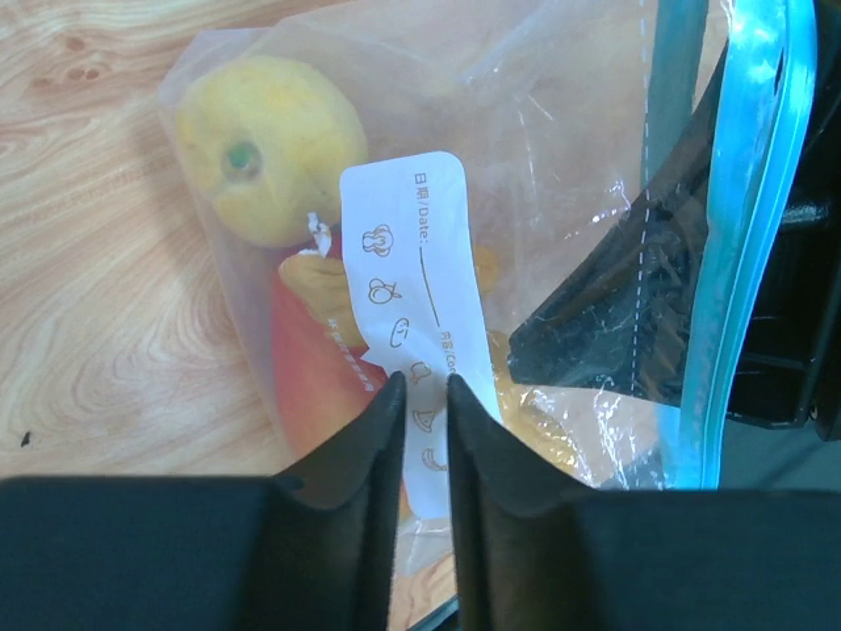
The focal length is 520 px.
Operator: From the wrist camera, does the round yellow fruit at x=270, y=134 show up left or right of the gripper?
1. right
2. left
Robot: 2
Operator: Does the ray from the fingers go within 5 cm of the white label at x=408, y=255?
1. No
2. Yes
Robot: 2
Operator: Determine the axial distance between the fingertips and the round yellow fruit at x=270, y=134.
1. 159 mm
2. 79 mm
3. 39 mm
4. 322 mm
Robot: 2
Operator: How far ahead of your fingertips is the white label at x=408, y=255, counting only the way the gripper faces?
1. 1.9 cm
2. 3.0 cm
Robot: 1
